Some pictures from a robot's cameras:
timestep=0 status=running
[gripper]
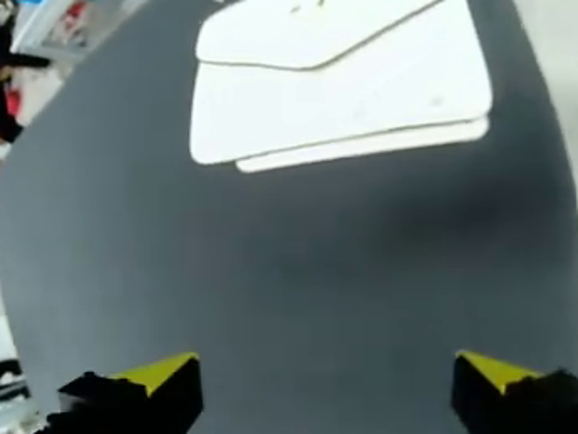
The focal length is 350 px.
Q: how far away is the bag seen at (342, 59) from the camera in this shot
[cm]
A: 19.6 cm
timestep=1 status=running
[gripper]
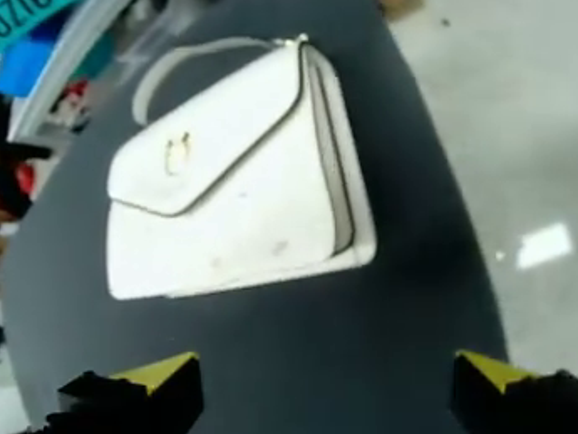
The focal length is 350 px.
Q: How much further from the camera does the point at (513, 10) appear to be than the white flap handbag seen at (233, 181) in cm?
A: 55.7 cm
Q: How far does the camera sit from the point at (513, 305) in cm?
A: 73.8 cm
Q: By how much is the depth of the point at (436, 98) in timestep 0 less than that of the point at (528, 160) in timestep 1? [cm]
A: 56.9 cm
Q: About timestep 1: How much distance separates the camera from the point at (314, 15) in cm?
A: 24.5 cm
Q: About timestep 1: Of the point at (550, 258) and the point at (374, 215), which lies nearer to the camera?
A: The point at (374, 215)
